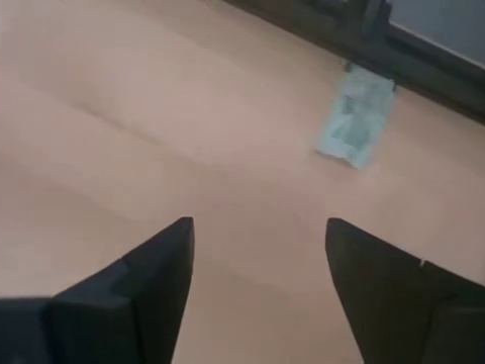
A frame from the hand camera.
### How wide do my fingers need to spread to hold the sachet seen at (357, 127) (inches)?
1.4 in

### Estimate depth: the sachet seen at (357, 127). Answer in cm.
The depth is 19.9 cm.

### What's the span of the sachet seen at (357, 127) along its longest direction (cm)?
around 5.8 cm

